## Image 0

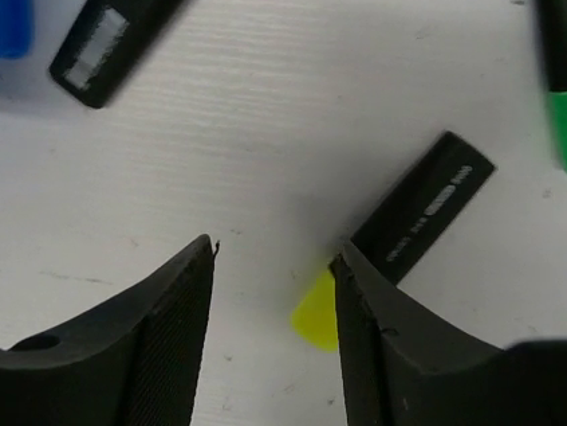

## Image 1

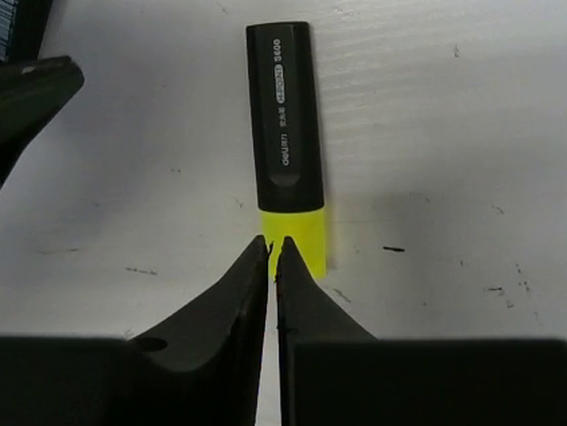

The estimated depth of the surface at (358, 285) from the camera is 23.8 cm.
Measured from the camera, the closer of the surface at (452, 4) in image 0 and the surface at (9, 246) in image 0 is the surface at (452, 4) in image 0.
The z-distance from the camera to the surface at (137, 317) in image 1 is 27.2 cm.
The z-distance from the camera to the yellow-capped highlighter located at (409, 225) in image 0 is 19.8 cm.
